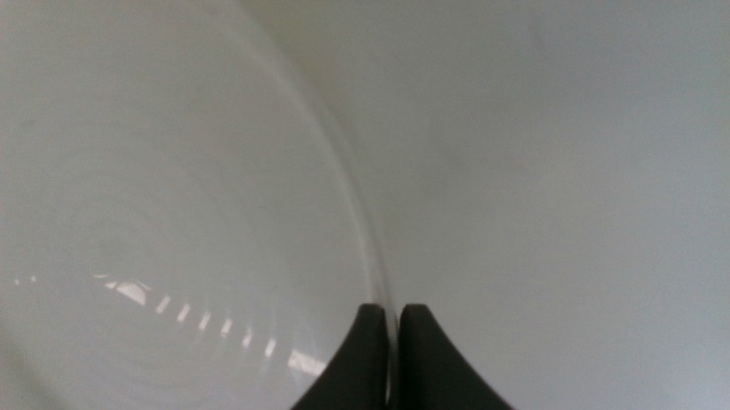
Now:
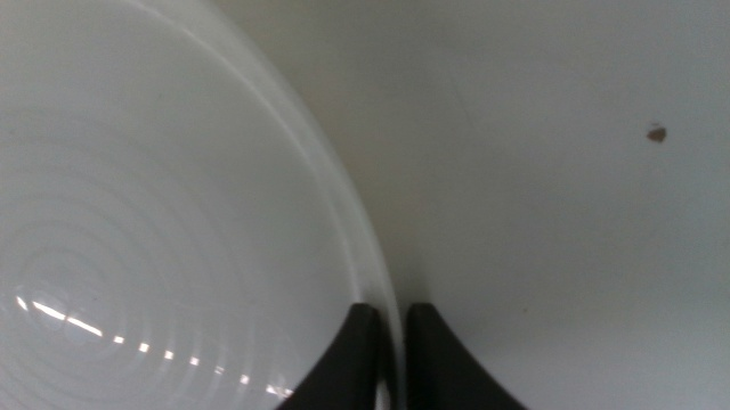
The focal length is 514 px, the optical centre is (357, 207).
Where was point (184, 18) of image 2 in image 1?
out of view
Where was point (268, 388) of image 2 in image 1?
out of view
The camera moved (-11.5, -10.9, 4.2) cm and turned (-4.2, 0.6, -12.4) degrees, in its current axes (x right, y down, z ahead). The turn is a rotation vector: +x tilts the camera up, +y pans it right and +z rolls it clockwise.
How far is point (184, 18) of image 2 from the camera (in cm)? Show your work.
Match in image 1: out of view, so can't triangulate
Depth by eye: about 10.7 cm
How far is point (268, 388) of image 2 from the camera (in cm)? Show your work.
Match in image 1: out of view, so can't triangulate
Depth by eye: about 12.7 cm
